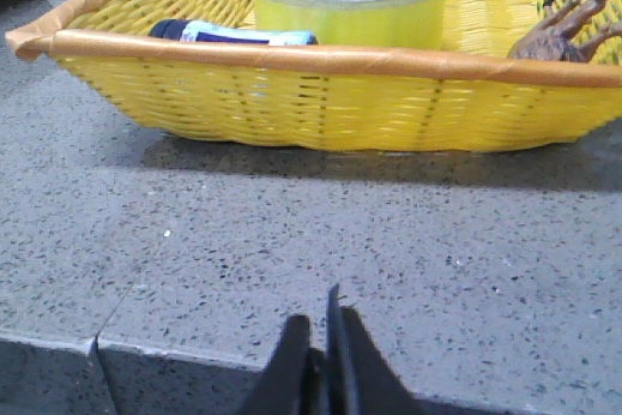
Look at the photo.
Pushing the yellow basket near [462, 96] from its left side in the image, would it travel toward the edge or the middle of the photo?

The edge.

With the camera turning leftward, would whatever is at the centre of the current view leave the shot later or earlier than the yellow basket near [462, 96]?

Later.

